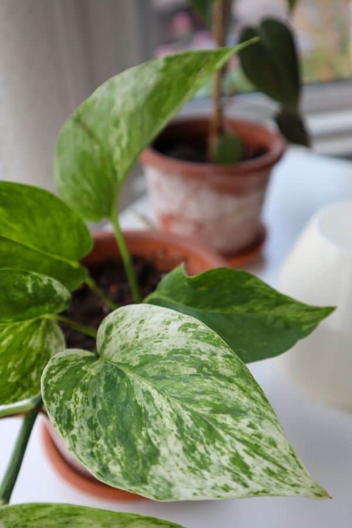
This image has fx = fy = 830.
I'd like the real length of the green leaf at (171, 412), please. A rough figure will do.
123 mm
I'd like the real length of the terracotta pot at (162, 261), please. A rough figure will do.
160 mm
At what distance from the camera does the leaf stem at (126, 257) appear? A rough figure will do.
474 mm
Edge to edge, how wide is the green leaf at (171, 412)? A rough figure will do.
72 mm
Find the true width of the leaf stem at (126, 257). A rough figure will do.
4 mm
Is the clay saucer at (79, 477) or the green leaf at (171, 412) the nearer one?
The green leaf
